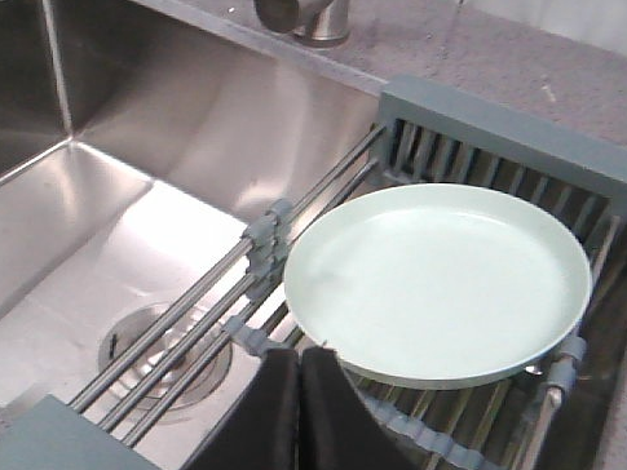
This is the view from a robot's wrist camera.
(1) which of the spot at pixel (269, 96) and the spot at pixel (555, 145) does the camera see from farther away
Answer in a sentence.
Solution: Of the spot at pixel (269, 96) and the spot at pixel (555, 145), the more remote from the camera is the spot at pixel (269, 96).
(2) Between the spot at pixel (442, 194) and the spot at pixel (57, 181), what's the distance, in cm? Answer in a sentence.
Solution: Measured point to point, the spot at pixel (442, 194) and the spot at pixel (57, 181) are 44.2 cm apart.
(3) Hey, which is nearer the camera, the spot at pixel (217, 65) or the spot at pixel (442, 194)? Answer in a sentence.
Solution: In this photo, of the spot at pixel (217, 65) and the spot at pixel (442, 194), the one closer to the camera is the spot at pixel (442, 194).
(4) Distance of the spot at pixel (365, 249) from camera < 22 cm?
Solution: No
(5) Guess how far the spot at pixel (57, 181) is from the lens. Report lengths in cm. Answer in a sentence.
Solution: The spot at pixel (57, 181) has a depth from the camera of 70.0 cm.
